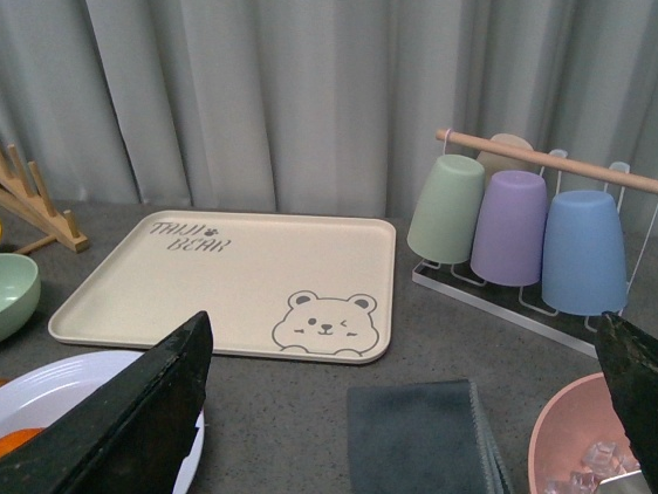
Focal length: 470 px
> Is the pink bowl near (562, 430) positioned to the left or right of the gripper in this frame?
right
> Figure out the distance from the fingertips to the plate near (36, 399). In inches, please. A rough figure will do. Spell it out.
eighteen inches
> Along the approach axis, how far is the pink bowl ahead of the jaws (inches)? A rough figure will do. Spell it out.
five inches
